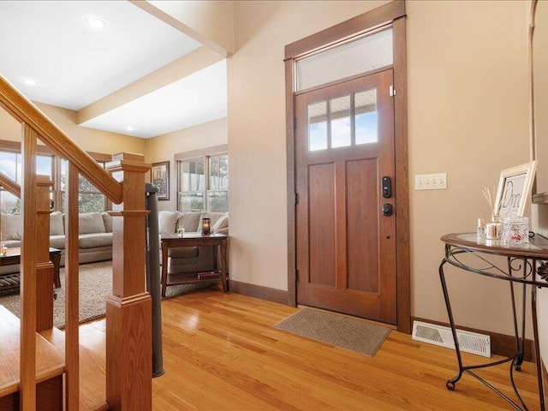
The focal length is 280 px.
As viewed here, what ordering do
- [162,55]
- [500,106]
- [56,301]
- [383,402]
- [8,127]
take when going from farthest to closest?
[8,127] > [162,55] > [56,301] > [500,106] > [383,402]

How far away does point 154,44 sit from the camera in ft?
11.5

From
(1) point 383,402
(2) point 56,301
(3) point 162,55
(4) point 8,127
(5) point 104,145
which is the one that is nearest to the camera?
(1) point 383,402

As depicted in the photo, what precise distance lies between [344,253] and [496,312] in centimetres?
105

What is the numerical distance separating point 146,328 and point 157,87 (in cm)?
395

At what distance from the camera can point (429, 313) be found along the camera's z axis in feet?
6.64

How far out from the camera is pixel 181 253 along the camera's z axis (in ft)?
11.4

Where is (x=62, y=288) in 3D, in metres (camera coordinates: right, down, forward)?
(-2.61, 1.03, 3.47)

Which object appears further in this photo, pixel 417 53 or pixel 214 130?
pixel 214 130

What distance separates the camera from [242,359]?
5.67ft

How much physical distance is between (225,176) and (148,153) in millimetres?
2625

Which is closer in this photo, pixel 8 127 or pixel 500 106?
pixel 500 106

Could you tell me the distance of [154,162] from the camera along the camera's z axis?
676 centimetres

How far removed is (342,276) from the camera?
7.87ft

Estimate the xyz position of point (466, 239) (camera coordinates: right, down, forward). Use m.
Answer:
(0.86, 0.15, 1.26)

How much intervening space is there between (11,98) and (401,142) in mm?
2151

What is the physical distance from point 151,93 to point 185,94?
0.48m

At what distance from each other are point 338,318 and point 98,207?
6.05 metres

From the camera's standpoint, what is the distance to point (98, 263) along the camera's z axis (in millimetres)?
4684

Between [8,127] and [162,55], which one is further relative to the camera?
[8,127]

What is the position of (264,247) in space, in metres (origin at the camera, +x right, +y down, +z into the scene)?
(-0.10, 0.43, 2.89)

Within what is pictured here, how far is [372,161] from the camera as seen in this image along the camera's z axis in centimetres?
227

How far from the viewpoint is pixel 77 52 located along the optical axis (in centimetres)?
364
